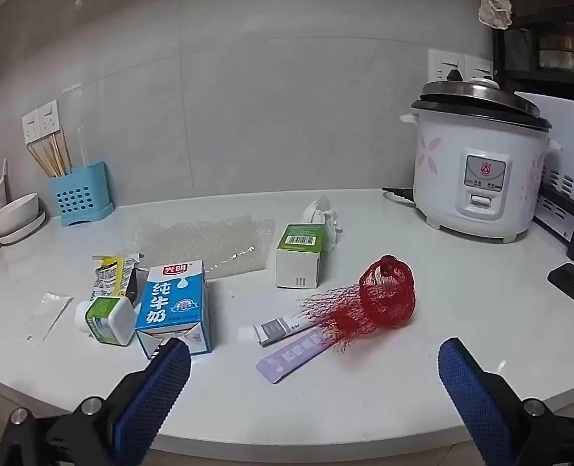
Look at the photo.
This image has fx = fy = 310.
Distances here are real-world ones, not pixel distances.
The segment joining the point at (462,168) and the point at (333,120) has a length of 12.1 inches.
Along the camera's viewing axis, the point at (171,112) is 23.9 inches out.
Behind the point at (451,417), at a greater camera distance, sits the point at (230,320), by 5.2 inches.
